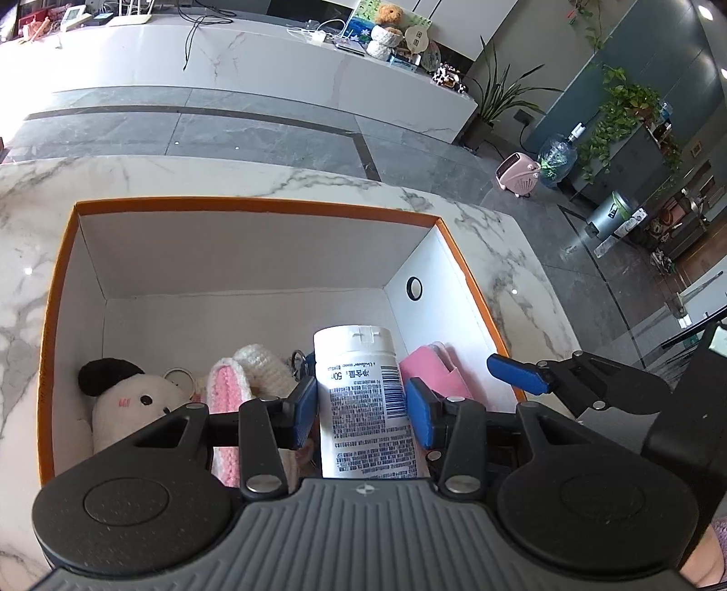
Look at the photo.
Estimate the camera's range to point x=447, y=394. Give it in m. 0.253
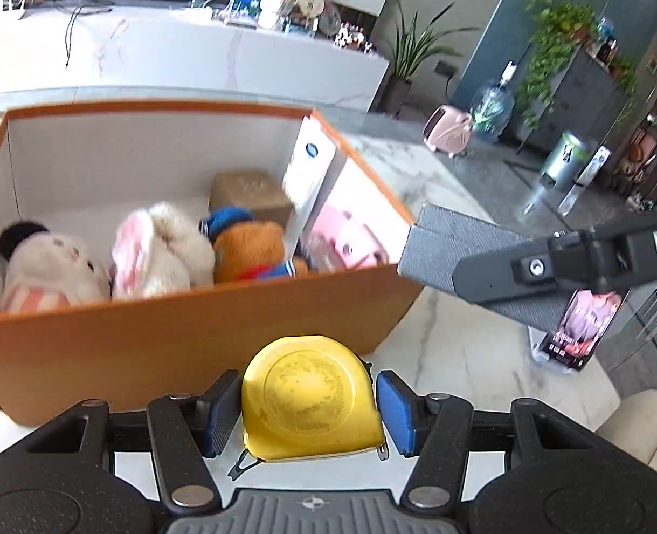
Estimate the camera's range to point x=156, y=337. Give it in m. 0.190
